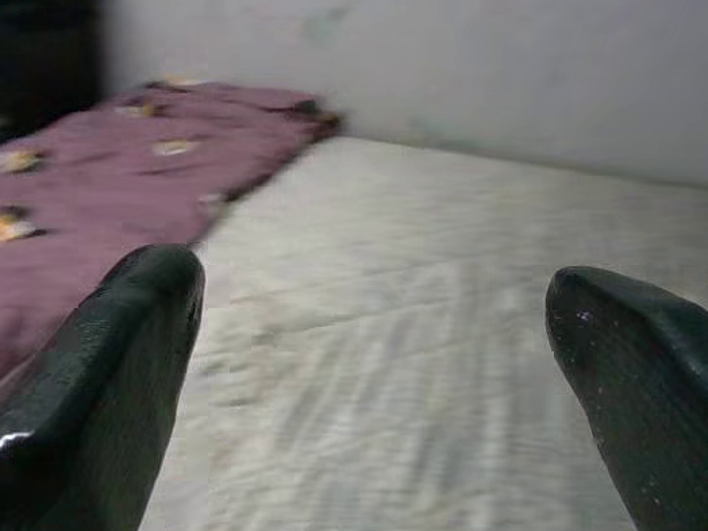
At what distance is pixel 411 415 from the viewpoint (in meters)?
0.599

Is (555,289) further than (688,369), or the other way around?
(555,289)

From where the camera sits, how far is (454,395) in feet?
2.067

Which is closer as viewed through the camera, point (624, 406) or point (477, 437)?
point (624, 406)

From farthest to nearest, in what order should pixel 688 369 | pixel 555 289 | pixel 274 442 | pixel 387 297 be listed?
pixel 387 297 > pixel 274 442 > pixel 555 289 > pixel 688 369

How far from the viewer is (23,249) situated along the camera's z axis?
812 millimetres

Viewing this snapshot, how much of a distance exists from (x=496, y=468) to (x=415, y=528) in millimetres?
110

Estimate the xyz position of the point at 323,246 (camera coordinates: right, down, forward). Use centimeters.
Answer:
(-5.1, -3.2, 90.7)

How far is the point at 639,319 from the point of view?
0.251 ft

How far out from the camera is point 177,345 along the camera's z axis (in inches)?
3.47

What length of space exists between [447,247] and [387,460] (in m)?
0.460

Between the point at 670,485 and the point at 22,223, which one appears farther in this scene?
the point at 22,223

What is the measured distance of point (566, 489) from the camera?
53.0 centimetres

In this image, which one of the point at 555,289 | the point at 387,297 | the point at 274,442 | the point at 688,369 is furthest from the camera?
the point at 387,297

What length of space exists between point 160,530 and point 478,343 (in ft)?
1.395

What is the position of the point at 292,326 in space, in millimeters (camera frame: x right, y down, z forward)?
(-81, 79, 719)

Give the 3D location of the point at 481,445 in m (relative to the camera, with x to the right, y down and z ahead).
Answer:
(0.130, 0.183, 0.569)

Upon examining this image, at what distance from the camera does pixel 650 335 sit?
0.074 metres

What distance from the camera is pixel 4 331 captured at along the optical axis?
616 millimetres

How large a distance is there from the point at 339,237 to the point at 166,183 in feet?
1.191

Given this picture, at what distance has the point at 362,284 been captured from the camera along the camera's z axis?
817mm
